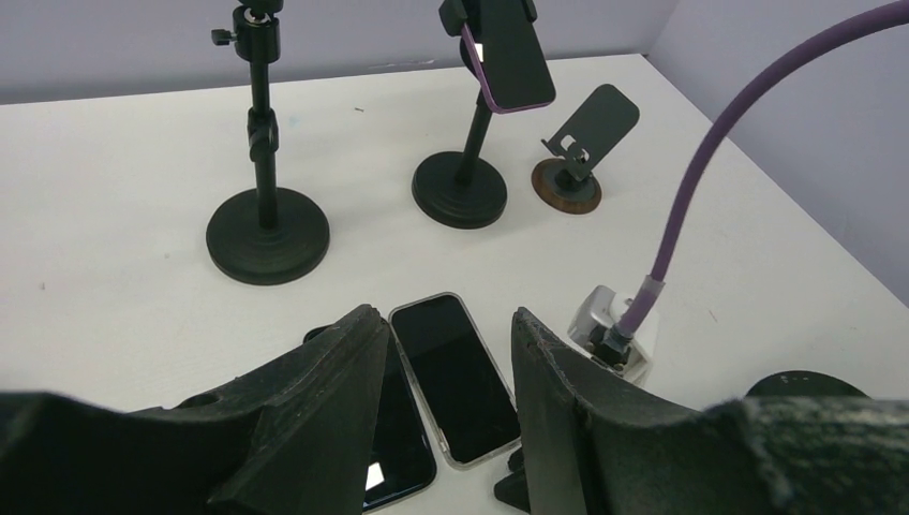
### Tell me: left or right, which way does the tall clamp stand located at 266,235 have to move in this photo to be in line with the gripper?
right

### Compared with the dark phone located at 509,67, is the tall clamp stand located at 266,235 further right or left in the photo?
left

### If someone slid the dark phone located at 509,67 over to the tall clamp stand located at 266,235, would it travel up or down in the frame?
down

